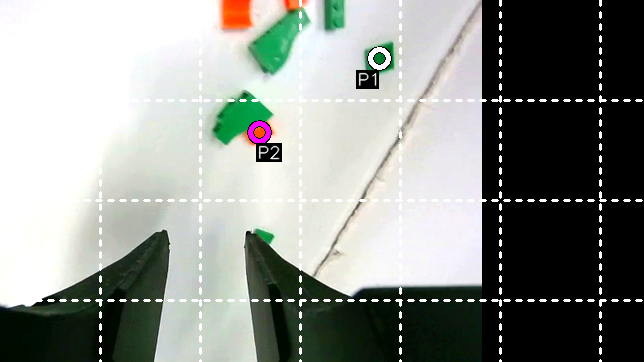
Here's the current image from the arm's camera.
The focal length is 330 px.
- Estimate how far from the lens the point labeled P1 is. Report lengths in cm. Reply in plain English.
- About 19.6 centimetres.
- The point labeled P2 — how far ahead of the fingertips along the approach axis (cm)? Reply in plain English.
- Close to 7.7 centimetres.
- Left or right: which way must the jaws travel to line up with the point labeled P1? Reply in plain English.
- The answer is right.
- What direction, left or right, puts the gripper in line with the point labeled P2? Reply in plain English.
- Right.
